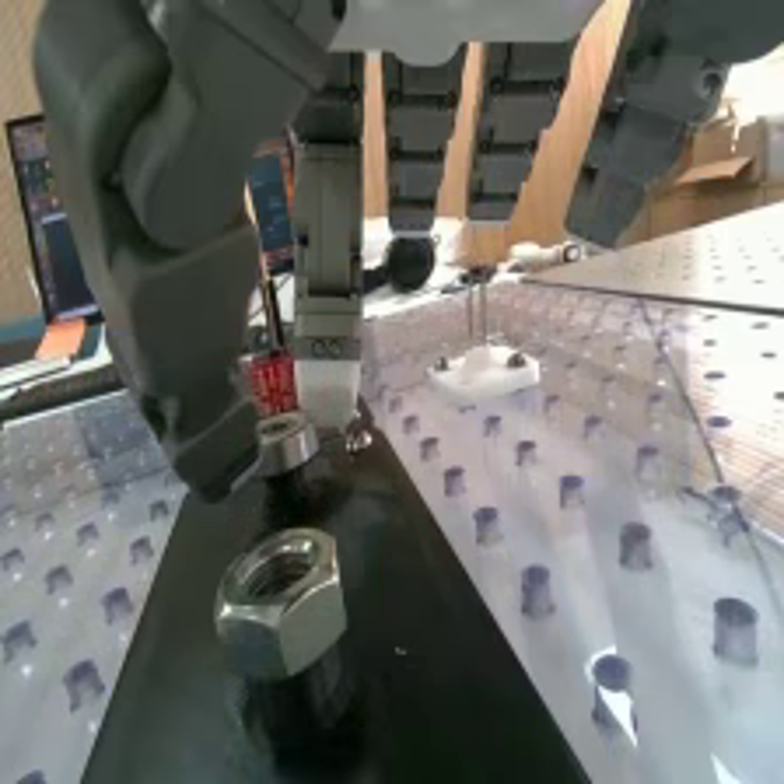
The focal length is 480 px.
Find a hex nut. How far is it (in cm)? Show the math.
Pixel: (281, 603)
Edge pixels: (216, 614), (341, 596)
Size in pixels = √((341 - 216)² + (614 - 596)²) = 126 px
Physical size ≈ 1.8 cm
Depth = focal length × physical size / size in pixels = 480 × 1.8 / 126 = 6.9 cm
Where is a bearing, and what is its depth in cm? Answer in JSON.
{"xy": [292, 446], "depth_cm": 13.4}
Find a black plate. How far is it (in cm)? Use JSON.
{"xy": [404, 701], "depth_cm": 7.3}
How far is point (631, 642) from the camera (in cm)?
8.4
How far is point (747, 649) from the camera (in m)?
0.078
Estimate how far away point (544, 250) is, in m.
2.672
